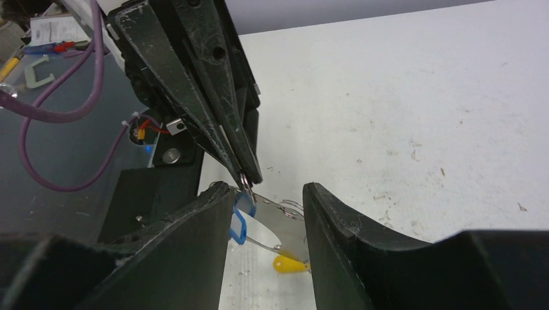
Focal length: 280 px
Estimate the real-world distance between the spot at (33, 70) and the spot at (299, 61). 64.7cm
Can you tell me which is farther away, the spot at (119, 219) or the spot at (33, 70)? the spot at (33, 70)
In the actual world, the spot at (270, 183) is how far from the spot at (496, 157)? 31.2cm
Guess how far the spot at (299, 61) is from the lens. 55.6cm
Determine whether the spot at (118, 115) or the spot at (221, 216) is closer to the camera. the spot at (221, 216)
